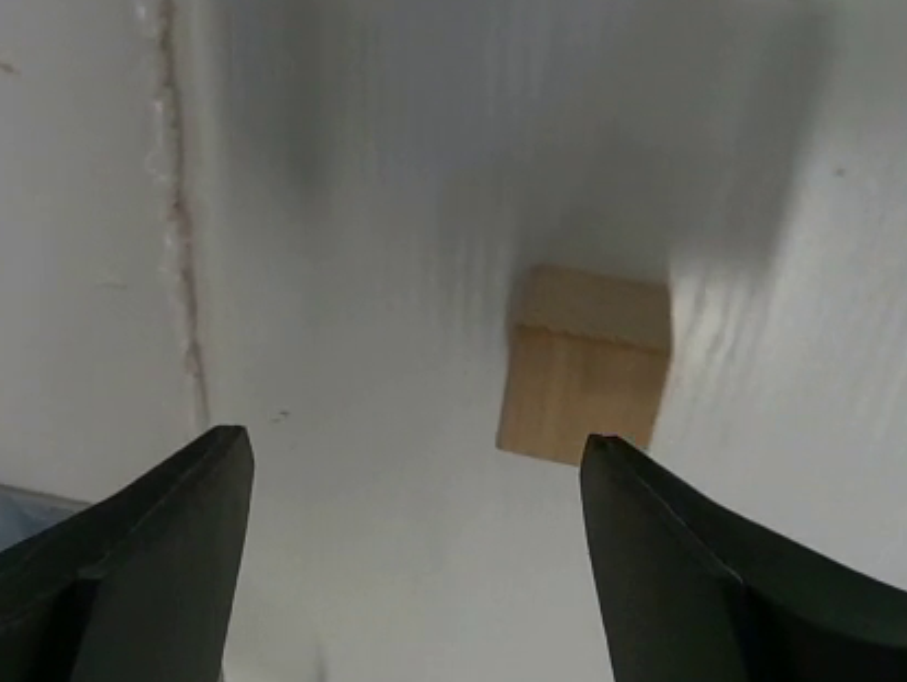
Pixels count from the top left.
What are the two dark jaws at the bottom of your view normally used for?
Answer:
They are normally used for gripping and holding objects.
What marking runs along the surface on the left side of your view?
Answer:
A rough, brownish crack or seam line runs along the surface there.
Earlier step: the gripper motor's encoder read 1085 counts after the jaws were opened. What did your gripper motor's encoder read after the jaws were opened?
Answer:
It read 1085 counts.
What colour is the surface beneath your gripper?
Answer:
The surface is a whitish grey.
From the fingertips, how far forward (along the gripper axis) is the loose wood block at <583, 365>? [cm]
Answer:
1.9 cm.
